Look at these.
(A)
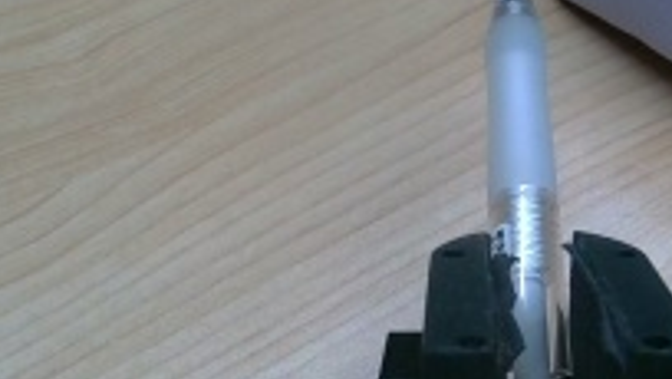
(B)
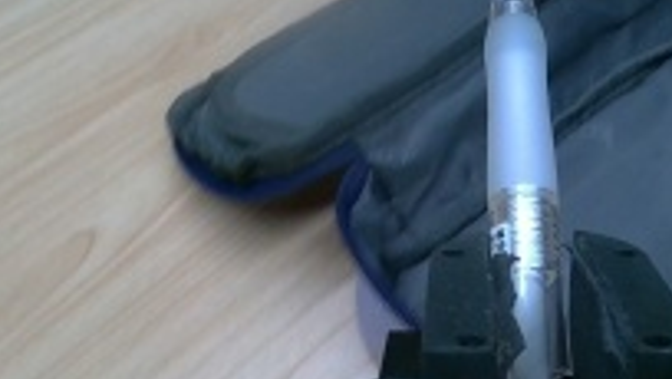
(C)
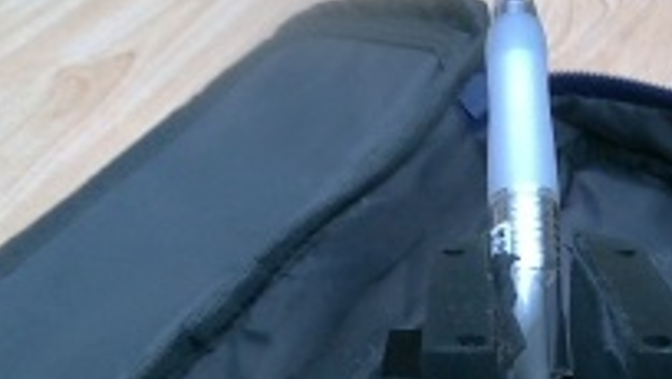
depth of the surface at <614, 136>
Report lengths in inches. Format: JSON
{"estimate_in": 8}
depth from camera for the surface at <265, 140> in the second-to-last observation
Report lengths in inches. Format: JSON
{"estimate_in": 9}
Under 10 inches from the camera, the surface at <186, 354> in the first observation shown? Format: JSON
{"estimate": true}
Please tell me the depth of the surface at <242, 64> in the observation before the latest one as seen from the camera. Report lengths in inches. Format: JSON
{"estimate_in": 11}
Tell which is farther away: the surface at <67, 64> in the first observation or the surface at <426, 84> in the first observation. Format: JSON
{"estimate": "surface at <67, 64> in the first observation"}
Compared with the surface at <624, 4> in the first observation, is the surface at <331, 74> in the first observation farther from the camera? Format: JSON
{"estimate": true}
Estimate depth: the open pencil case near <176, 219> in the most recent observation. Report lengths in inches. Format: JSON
{"estimate_in": 8}
